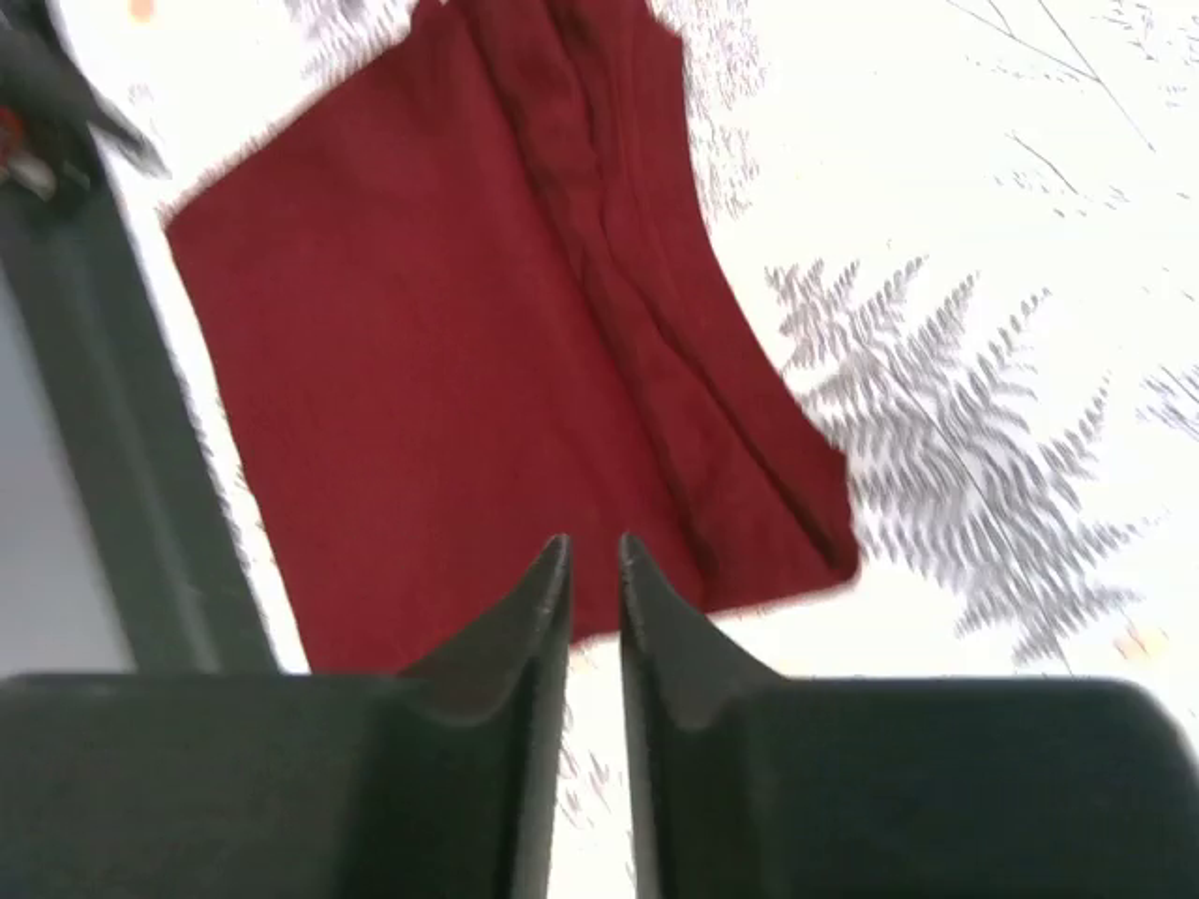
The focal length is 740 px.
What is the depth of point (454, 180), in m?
0.285
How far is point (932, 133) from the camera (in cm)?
23.2
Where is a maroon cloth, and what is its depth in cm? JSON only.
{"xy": [484, 347], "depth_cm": 28.1}
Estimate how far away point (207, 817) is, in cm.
3.1
